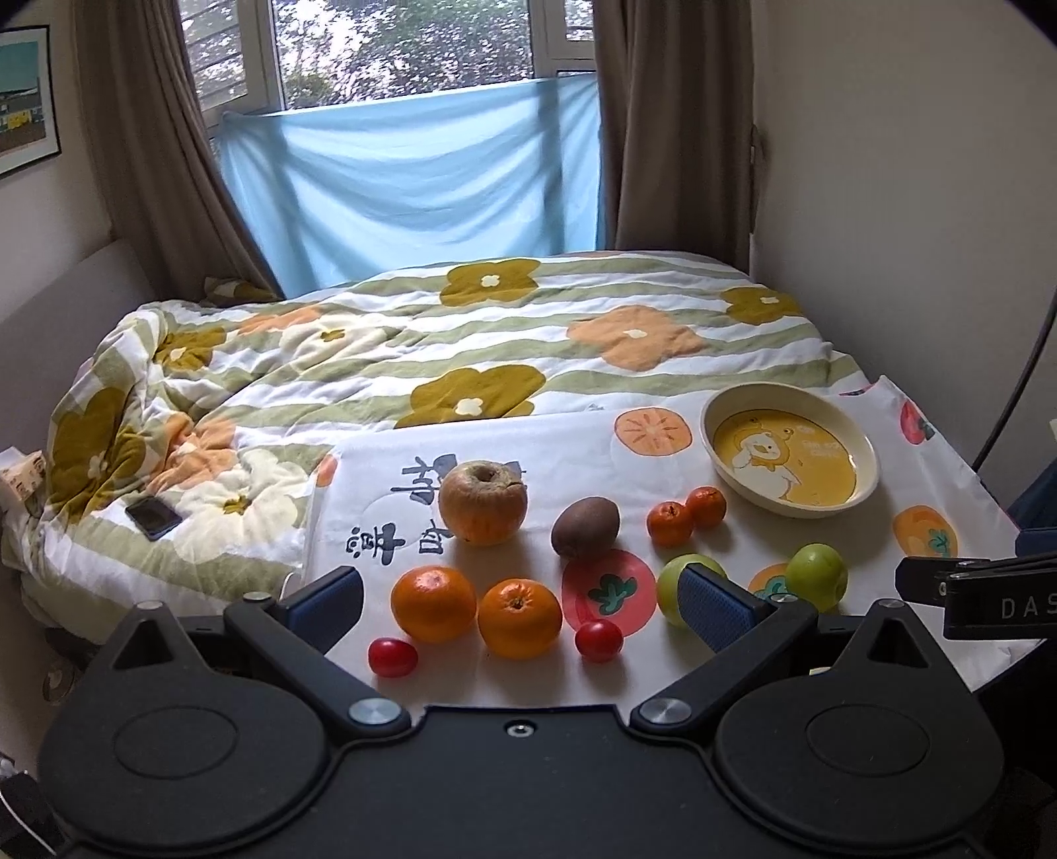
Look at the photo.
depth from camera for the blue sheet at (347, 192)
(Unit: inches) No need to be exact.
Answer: About 57 inches from the camera.
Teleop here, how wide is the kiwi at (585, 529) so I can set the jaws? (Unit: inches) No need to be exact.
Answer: Around 2 inches across.
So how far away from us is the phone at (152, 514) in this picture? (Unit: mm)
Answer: About 731 millimetres from the camera.
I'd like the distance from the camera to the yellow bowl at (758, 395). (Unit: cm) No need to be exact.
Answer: 52 centimetres or so.
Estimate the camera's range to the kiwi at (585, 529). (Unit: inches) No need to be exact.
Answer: Depth: 15 inches.
